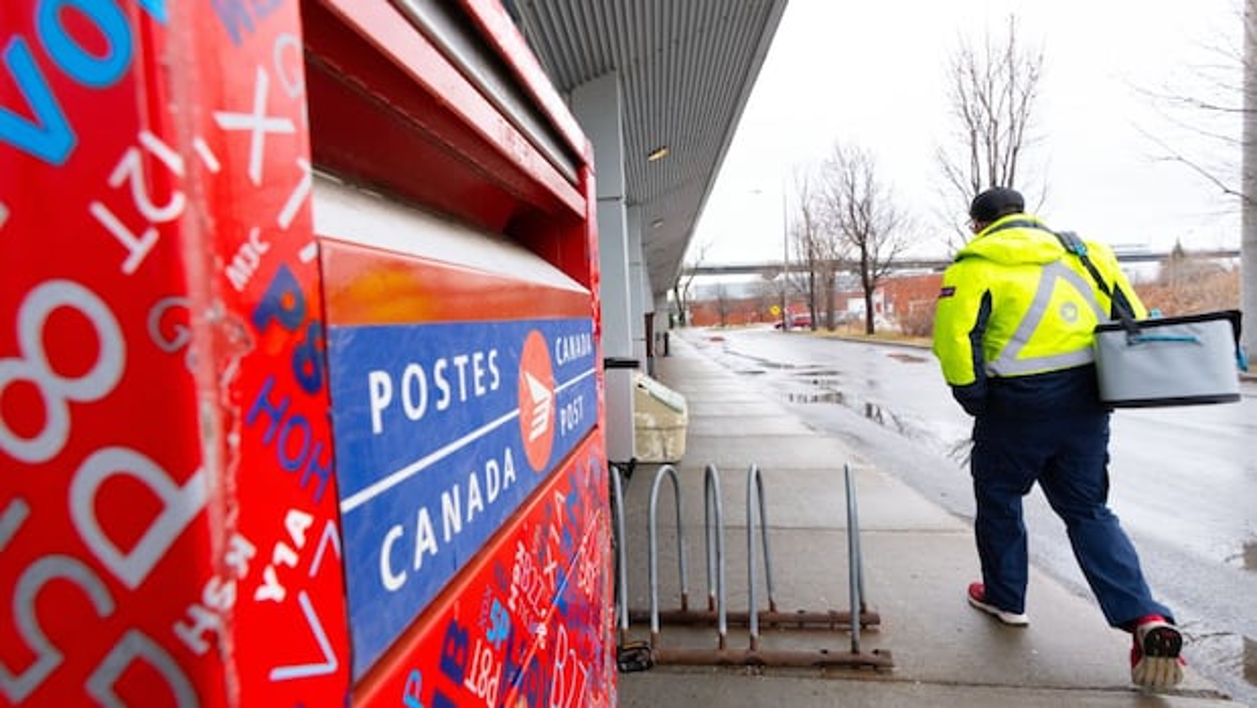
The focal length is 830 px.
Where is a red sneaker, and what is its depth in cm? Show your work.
Pixel: (1156, 654)
Edges: (1154, 615), (1158, 688)
Apparent size = sqrt((1158 - 1154)^2 + (688 - 615)^2) = 73 px
Real size ≈ 23.7 cm
Depth = focal length * real size / apparent size = 830 * 23.7 / 73 = 269.5 cm
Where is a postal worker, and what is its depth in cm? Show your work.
Pixel: (1041, 414)
Edges: (988, 191), (1138, 682)
Apparent size = sqrt((1138 - 988)^2 + (682 - 191)^2) = 513 px
Real size ≈ 174.2 cm
Depth = focal length * real size / apparent size = 830 * 174.2 / 513 = 281.8 cm
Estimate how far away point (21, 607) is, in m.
0.887
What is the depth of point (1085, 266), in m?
2.816
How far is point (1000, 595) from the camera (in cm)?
319.9
